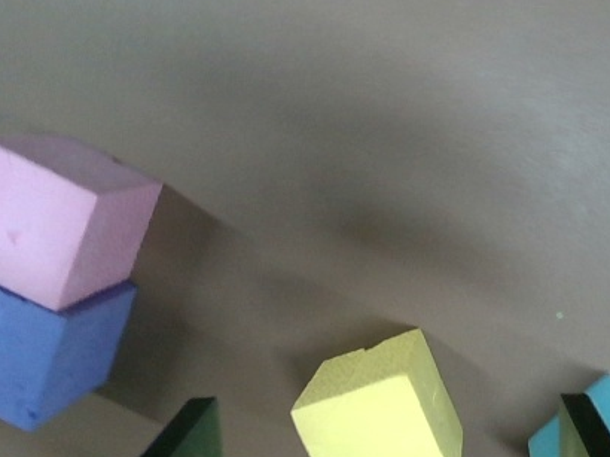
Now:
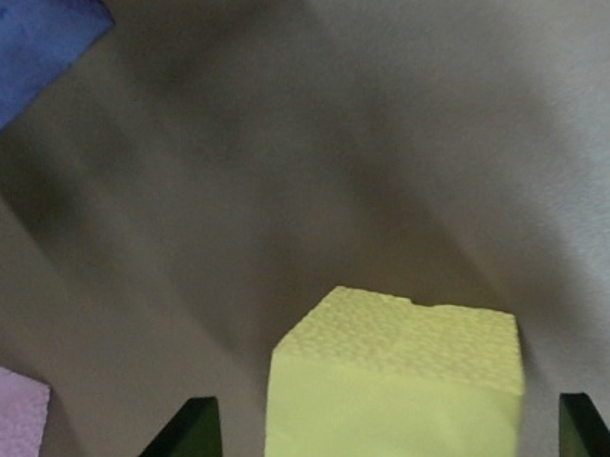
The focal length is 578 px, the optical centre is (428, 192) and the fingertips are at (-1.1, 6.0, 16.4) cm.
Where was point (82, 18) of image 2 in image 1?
[122, 296]
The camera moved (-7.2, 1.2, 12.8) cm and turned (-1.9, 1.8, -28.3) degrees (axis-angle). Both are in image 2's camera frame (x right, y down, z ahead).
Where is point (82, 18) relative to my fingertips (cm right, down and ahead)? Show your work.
Same point in image 1: (122, 296)
Lens distortion: small
Without the rotation = (122, 296) rotated by (1.9, -1.8, 28.3) degrees = (91, 115)
Shift in y = 115 - 18 = 97 px
Pixels from centre = 115 - 192 = -77 px
Depth = (focal length · move down - pixels from centre · move ahead) / shift = (578 · 1.2 - (-77) · 12.8) / 97 = (693.6 - (-985.6)) / 97 = 1679.2 / 97 = 17.3 cm
Right of the camera ≈ -10.5 cm
Down from the camera ≈ -5.3 cm
Offset = (right, down, depth) - fingertips = (-10.5, -5.3, 17.3) - (-1.1, 6.0, 16.4) = (-9.4, -11.3, 0.9) cm
Between the fingers? no
